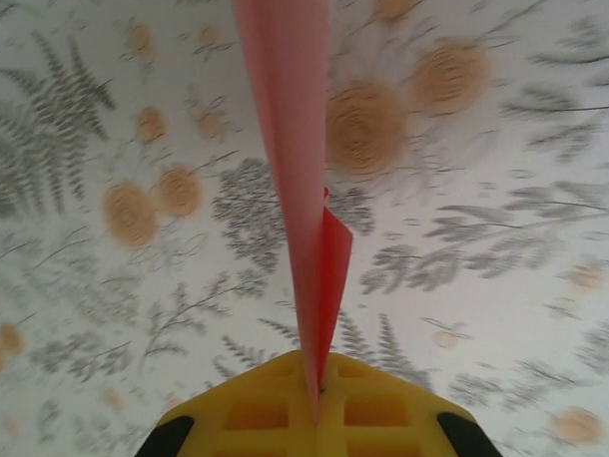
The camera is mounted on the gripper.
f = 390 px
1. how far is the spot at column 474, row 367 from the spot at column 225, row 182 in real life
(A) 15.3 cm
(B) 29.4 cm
(A) 15.3 cm
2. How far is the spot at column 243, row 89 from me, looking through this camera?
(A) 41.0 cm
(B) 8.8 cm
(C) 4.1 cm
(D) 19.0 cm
(D) 19.0 cm
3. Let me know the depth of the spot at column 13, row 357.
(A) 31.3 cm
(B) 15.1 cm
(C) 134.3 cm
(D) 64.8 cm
(A) 31.3 cm
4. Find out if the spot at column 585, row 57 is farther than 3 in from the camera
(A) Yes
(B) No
(A) Yes
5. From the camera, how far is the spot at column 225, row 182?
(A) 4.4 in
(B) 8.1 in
(B) 8.1 in
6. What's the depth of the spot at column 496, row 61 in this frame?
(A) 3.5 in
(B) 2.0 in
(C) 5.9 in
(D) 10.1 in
(C) 5.9 in
